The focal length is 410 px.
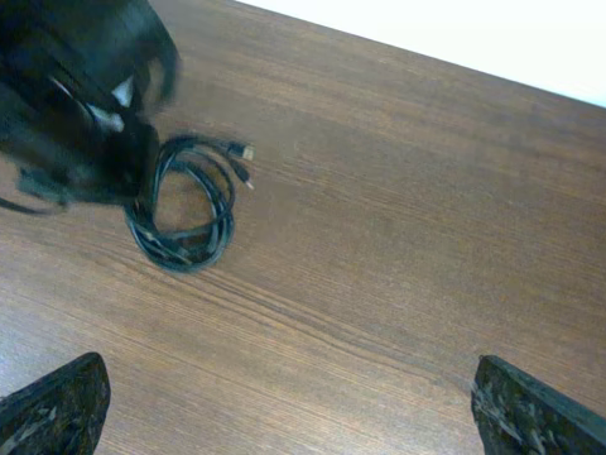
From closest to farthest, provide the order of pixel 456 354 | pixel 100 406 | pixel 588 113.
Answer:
pixel 100 406 < pixel 456 354 < pixel 588 113

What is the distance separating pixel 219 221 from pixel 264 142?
12.1cm

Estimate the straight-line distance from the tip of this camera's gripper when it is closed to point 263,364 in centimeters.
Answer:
36.8

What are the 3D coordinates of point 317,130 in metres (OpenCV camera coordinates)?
(0.019, -0.126, 0.538)

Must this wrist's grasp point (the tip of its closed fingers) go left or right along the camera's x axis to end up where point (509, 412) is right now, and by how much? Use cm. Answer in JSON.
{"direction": "right", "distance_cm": 4.3}

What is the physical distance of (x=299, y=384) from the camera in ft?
1.437

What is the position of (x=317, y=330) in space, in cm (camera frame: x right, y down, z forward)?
(1.6, 11.4, 45.7)

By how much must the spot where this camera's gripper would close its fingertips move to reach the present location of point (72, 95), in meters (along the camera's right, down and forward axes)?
(-0.123, -0.106, 0.123)

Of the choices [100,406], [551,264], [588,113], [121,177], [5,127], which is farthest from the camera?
[588,113]

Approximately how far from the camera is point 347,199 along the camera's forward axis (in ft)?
1.668

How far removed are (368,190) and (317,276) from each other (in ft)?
0.415

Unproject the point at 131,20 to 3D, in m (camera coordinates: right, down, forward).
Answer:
(-0.093, -0.112, 0.219)

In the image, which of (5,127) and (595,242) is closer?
(5,127)

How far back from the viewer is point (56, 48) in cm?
20.7

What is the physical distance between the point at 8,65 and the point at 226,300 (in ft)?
1.069

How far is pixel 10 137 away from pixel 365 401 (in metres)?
0.392

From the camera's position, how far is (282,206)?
501mm

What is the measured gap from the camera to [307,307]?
1.522 ft

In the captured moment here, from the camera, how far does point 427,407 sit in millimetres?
436

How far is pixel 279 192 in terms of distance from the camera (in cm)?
50.8

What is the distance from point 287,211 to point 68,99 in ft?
1.005

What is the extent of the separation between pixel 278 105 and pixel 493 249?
0.326 meters

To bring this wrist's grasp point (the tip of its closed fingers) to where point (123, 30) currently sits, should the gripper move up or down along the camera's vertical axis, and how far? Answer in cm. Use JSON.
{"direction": "up", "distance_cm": 14.1}

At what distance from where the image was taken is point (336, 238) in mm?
492

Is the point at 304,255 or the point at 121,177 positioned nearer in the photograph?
the point at 121,177

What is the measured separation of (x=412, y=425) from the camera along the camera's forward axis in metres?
0.430

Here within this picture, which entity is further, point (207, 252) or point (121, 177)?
point (207, 252)
